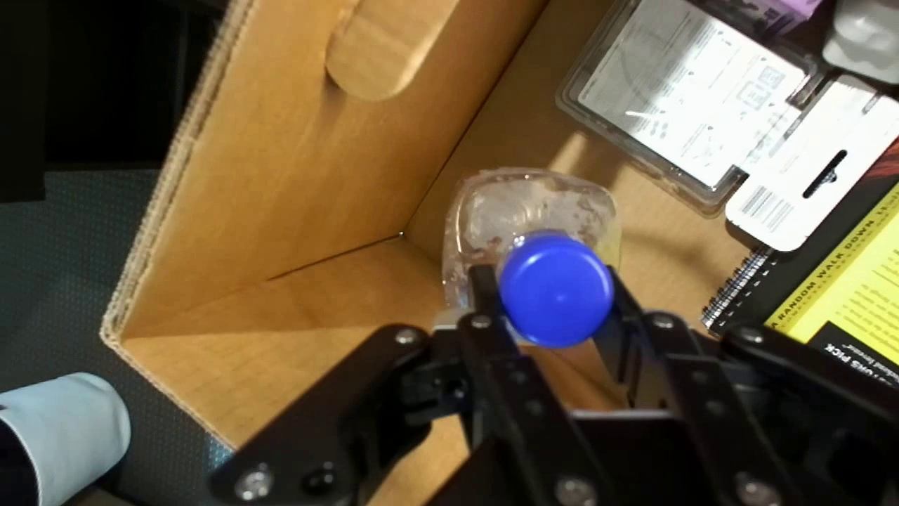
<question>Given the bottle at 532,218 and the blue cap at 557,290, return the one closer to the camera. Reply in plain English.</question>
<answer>The blue cap is closer to the camera.</answer>
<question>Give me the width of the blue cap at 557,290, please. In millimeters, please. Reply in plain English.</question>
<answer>It's about 31 mm across.</answer>
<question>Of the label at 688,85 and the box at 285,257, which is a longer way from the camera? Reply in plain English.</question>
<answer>The label is more distant.</answer>
